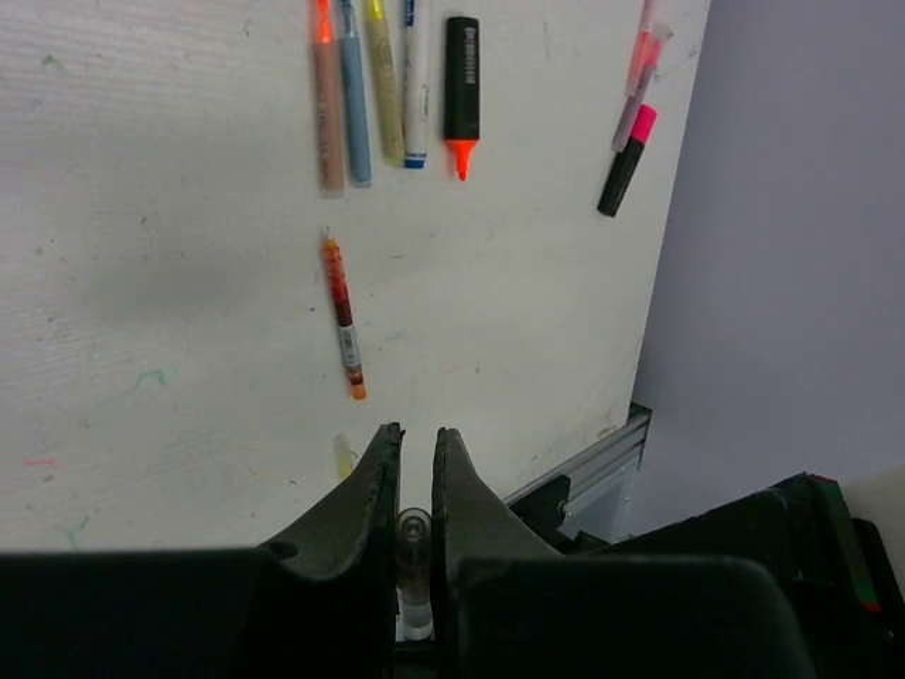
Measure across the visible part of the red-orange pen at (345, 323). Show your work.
Actual size ≈ 11.9 cm
Edges: (327, 228), (360, 399)
Size in the image = √((360 − 327)² + (399 − 228)²) = 174 px
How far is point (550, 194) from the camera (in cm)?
47.4
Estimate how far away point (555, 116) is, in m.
0.447
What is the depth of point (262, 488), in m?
0.358
